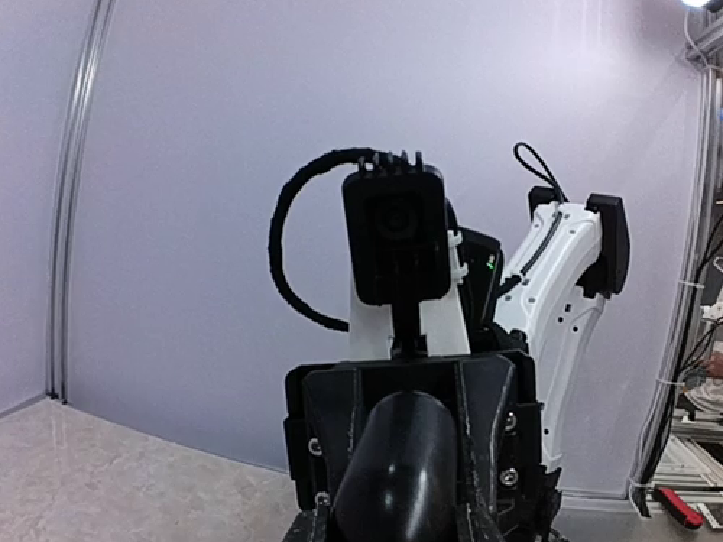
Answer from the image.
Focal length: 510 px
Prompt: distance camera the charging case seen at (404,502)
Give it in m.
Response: 0.081 meters.

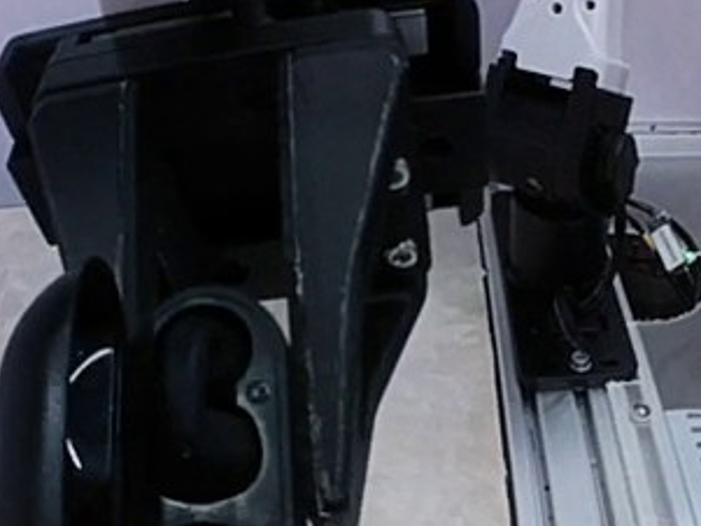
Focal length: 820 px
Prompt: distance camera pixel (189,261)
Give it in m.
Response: 0.159 meters.

